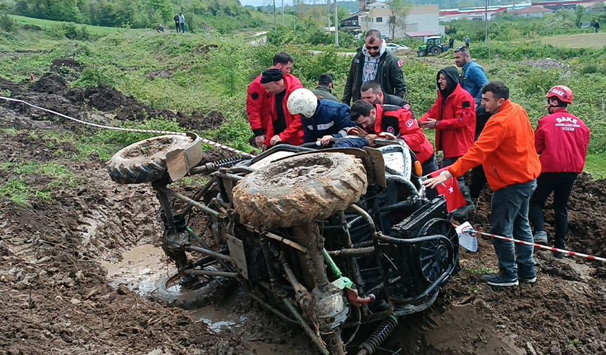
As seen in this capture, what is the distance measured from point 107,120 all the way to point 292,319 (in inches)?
365

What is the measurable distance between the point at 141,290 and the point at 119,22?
173 feet

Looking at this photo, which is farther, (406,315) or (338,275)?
(406,315)

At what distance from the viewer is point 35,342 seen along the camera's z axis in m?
3.64

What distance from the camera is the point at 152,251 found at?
20.2 ft

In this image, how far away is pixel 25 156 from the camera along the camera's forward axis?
28.0 feet

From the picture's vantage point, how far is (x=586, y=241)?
586 cm

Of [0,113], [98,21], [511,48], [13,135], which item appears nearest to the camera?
[13,135]

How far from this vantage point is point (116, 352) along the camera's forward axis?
371cm

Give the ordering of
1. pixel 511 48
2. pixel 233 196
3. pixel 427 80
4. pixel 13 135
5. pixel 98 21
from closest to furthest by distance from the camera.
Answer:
pixel 233 196, pixel 13 135, pixel 427 80, pixel 511 48, pixel 98 21

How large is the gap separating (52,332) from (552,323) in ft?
12.5

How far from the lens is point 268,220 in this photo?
291cm

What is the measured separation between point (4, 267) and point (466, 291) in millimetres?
4210

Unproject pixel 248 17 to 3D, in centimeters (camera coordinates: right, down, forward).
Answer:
(-787, -2311, 7581)

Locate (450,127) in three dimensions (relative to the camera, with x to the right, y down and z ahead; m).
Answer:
(1.72, -0.58, 6.14)

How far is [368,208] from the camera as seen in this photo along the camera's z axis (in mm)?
3832

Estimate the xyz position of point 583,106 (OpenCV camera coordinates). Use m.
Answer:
(6.23, -1.59, 11.66)

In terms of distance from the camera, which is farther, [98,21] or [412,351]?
[98,21]

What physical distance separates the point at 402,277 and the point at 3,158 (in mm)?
7263

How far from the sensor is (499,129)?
443 cm

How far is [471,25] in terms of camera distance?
71250 mm

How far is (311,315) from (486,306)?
1751mm

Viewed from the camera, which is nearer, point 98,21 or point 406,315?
point 406,315
